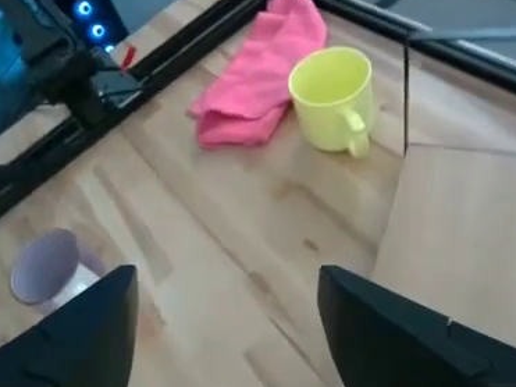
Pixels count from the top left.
Prompt: With scissors working down from the picture's top, which of the yellow mug or the handle do they reach first?
Response: The yellow mug

Prompt: Measuring in pixels up from the bottom edge of the photo, is the handle at a lesser height than the yellow mug?
Response: Yes

